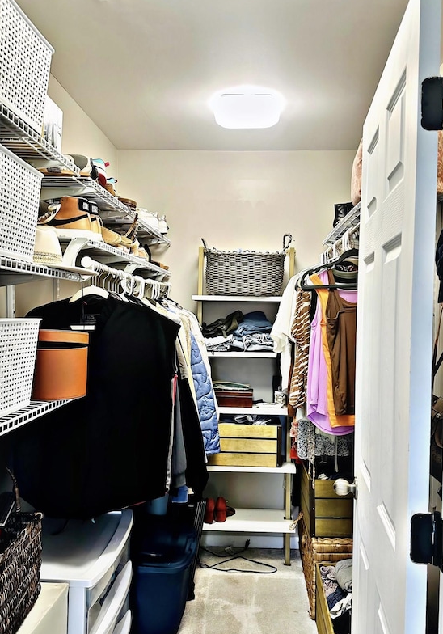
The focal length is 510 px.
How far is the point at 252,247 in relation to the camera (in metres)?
3.57

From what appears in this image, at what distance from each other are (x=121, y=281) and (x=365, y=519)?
5.02ft

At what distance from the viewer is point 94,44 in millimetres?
2139

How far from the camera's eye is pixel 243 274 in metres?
3.27

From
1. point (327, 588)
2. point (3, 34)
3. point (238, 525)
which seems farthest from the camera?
point (238, 525)

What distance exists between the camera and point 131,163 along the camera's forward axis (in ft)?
11.7

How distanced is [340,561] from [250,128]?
241cm

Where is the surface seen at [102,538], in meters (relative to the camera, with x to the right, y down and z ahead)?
(-0.43, 0.80, 1.83)

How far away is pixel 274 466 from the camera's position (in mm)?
3124

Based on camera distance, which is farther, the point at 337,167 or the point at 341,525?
the point at 337,167

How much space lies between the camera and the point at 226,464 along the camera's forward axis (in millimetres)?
3135

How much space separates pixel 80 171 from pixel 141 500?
45.2 inches

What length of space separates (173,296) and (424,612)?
2.94 metres

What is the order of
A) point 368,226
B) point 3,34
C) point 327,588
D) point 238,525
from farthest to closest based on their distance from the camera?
1. point 238,525
2. point 327,588
3. point 368,226
4. point 3,34

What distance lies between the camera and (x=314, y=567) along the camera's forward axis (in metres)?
2.46

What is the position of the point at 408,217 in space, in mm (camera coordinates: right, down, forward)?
(321, -171, 873)

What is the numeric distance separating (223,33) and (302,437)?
1.87 metres

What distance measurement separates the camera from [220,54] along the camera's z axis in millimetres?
2199

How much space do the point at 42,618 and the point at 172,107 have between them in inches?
96.1

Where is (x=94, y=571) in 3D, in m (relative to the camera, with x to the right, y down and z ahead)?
(-0.39, 0.79, 1.58)

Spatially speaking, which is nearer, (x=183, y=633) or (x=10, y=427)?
(x=10, y=427)

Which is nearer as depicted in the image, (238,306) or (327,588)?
(327,588)

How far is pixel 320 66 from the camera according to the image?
2291mm
